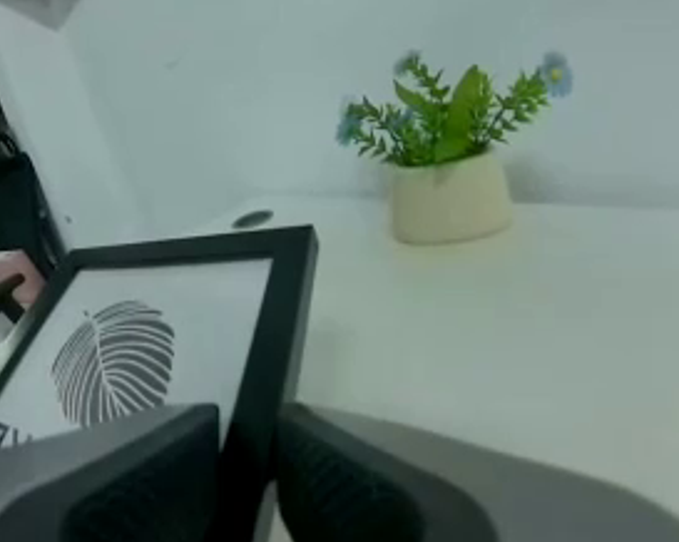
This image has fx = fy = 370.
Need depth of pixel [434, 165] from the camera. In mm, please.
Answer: 344 mm
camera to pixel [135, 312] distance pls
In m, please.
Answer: 0.142 m
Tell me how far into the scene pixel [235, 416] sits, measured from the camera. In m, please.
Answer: 0.119 m
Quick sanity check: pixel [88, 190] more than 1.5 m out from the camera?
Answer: Nope
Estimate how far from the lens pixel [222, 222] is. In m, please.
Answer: 0.587 m
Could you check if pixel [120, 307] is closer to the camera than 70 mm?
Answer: Nope
